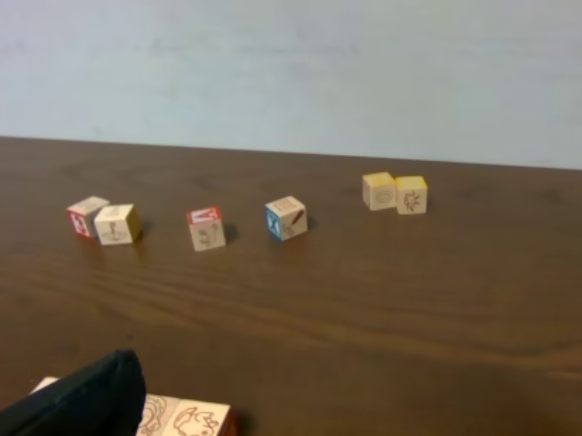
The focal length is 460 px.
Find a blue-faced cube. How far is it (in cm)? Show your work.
Position in the image: (286, 219)
Opposite edges: (268, 224), (305, 211)
Apparent size = sqrt((305 - 268)^2 + (224 - 211)^2) = 39 px
Real size: about 3.8 cm
Distance from the camera = focal length * real size / apparent size = 460 * 3.8 / 39 = 44.8 cm
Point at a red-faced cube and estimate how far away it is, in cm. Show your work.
Position in the image: (206, 227)
Opposite edges: (202, 208), (210, 248)
Apparent size = sqrt((210 - 202)^2 + (248 - 208)^2) = 41 px
Real size: about 3.9 cm
Distance from the camera = focal length * real size / apparent size = 460 * 3.9 / 41 = 43.8 cm
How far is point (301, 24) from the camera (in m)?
0.543
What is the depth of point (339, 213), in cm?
48.7
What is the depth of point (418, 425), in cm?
27.1
